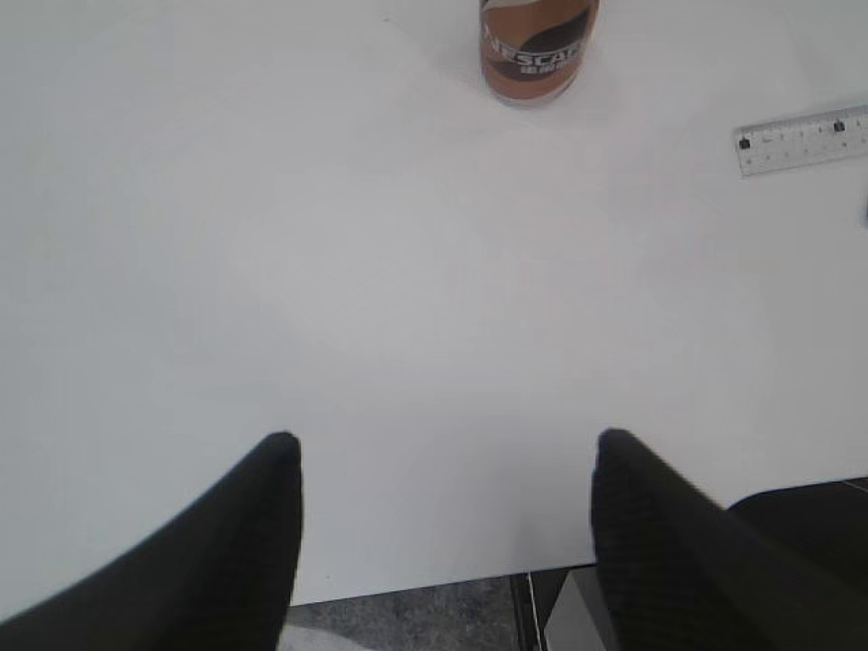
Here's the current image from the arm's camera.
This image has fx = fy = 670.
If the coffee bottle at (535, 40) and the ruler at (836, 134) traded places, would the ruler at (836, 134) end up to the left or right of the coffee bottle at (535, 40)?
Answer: left
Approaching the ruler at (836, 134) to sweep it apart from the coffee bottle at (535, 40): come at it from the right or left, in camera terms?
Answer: left
